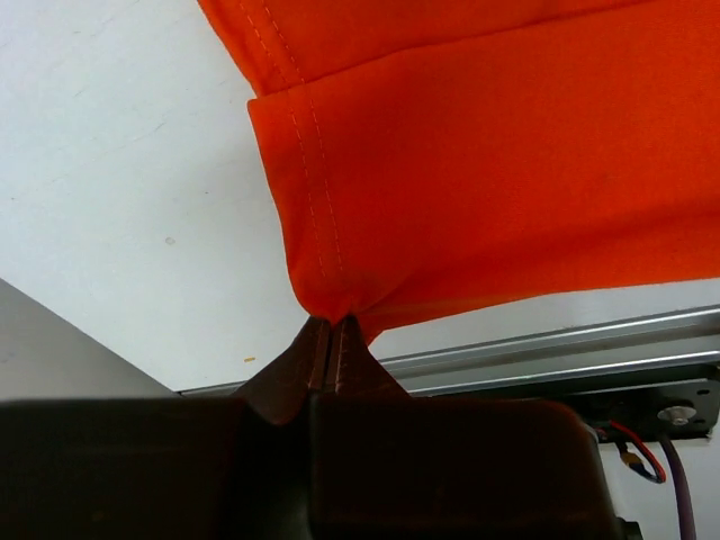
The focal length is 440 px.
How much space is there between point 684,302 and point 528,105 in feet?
0.448

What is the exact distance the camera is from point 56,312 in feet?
0.892

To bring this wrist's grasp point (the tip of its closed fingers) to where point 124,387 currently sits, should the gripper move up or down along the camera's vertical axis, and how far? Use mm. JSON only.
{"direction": "down", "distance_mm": 70}

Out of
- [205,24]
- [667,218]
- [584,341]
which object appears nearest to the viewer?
[205,24]

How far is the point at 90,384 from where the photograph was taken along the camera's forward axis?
0.319 m

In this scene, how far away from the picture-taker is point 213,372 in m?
0.311

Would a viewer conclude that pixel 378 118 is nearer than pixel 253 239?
Yes

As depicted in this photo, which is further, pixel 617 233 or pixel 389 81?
pixel 617 233

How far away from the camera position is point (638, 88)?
13.1cm

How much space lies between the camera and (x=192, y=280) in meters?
0.233

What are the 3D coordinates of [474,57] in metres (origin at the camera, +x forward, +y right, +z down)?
(0.130, 0.036, -0.064)

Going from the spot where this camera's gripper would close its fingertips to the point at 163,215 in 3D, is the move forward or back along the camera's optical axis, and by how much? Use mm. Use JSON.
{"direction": "forward", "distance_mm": 50}

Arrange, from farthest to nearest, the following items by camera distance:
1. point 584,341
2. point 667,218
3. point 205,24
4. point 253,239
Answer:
1. point 584,341
2. point 253,239
3. point 667,218
4. point 205,24

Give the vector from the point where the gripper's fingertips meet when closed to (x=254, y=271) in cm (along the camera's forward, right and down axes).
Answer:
(7.2, -4.3, -1.8)

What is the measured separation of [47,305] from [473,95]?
10.62 inches

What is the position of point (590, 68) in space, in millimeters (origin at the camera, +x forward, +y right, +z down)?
(129, 70, -61)

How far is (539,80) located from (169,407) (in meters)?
0.139

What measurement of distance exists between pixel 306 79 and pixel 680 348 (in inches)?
9.05

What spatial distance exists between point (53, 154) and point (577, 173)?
7.97 inches

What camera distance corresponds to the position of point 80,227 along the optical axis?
0.211 metres

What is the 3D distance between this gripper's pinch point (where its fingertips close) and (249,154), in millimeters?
74

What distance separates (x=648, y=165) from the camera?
0.479 ft

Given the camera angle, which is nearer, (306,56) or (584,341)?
(306,56)

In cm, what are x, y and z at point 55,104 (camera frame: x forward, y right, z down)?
(16.2, -11.0, -6.3)

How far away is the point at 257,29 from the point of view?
13.3 cm

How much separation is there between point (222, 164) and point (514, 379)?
8.21 inches

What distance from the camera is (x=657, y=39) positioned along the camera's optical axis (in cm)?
12.2
